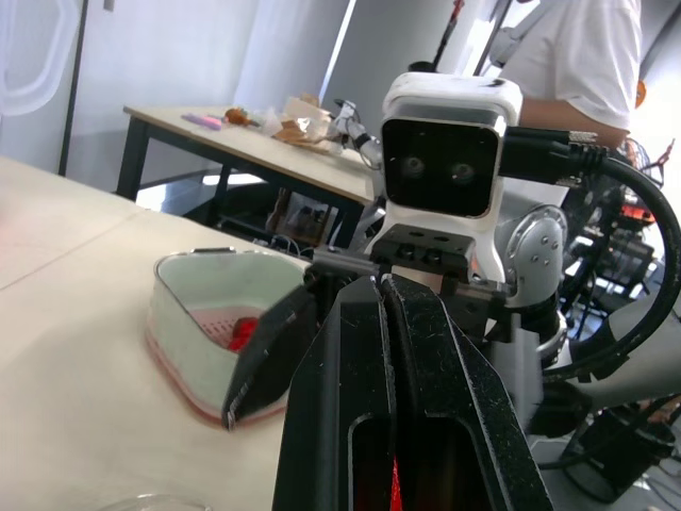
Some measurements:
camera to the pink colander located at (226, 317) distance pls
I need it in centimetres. 40.3 cm
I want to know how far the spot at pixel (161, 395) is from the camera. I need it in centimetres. 31.0 cm
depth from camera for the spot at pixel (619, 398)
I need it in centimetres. 28.1 cm
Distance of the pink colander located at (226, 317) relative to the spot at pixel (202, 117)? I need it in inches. 41.0 in
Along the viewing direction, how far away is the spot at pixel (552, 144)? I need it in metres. 0.146 m
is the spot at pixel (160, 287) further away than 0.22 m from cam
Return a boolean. true
